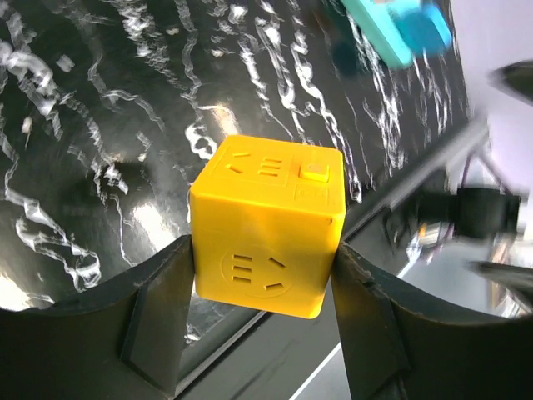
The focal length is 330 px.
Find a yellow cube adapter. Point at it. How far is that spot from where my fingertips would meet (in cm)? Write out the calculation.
Where the fingertips would meet: at (263, 245), depth ≈ 14.9 cm
Yellow cube adapter: at (269, 207), depth ≈ 11.6 cm
Forward = object depth - fingertip depth = 11.6 - 14.9 = -3.3 cm
Right of the fingertips ≈ 0.3 cm
Down from the fingertips ≈ -1.8 cm
Distance = √(forward² + right² + down²) = √((-3.3)² + 0.3² + (-1.8)²) = 3.8 cm
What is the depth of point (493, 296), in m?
0.79
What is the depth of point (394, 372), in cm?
7.5
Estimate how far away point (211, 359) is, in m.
0.37
